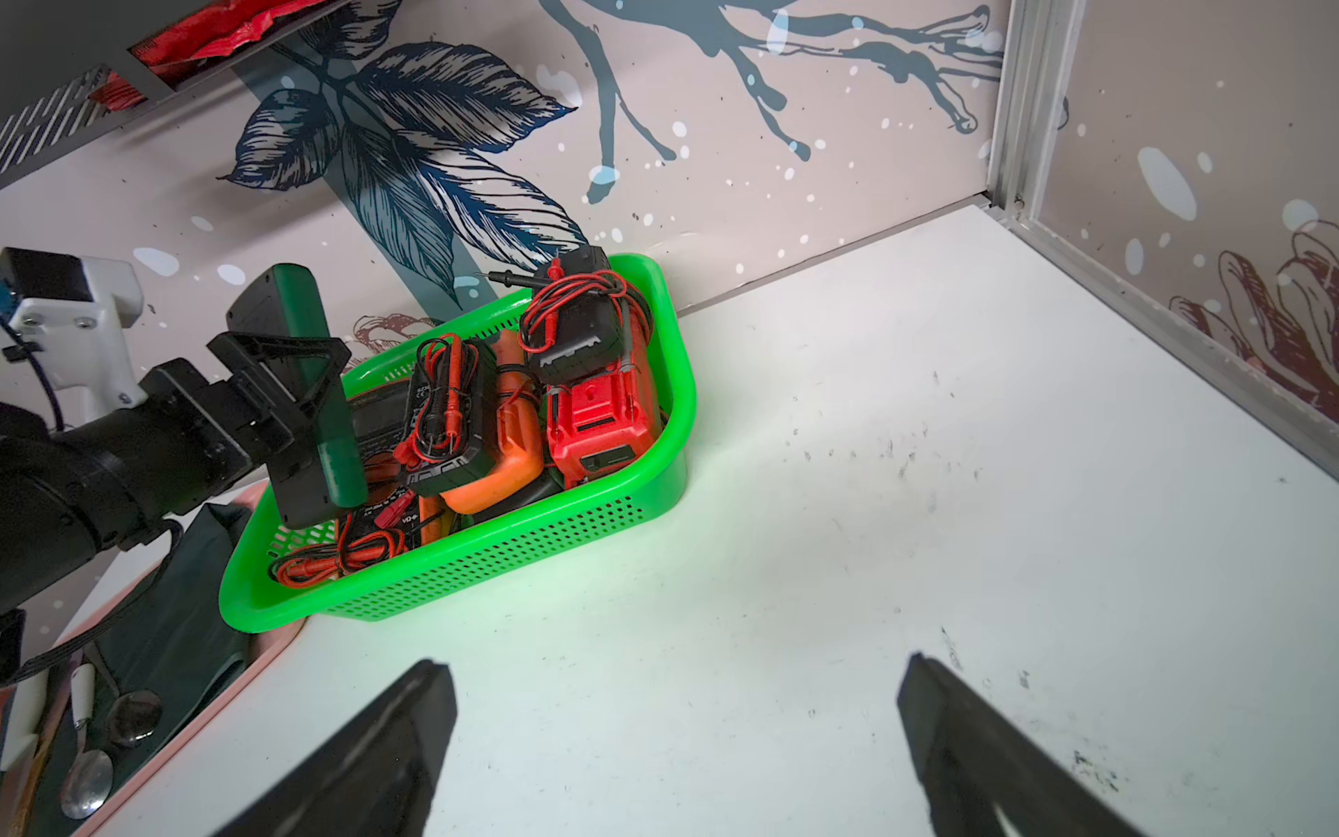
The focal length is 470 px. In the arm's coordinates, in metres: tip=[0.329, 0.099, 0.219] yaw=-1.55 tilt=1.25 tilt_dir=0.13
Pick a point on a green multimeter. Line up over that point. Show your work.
Green multimeter: at (318, 480)
Spot straight below the gripper: (797, 815)
Error right in the picture ≈ -0.267 m
Error up in the picture ≈ 0.153 m
Picture right, in the arm's axes = (cos(yaw), sin(yaw)) = (cos(-1.55), sin(-1.55)) = (0.021, -1.000)
Picture up, in the arm's axes = (-sin(yaw), cos(yaw)) = (1.000, 0.021)
Move = error right × picture right + error up × picture up = -0.267 × (0.021, -1.000) + 0.153 × (1.000, 0.021) = (0.147, 0.270) m
Target = tip + move = (0.329, 0.099) + (0.147, 0.270) = (0.476, 0.369) m
Length of the move = √(0.147² + 0.270²) = 0.307 m
Lined up already (within 0.02 m)? 0.307 ≥ 0.02, so no
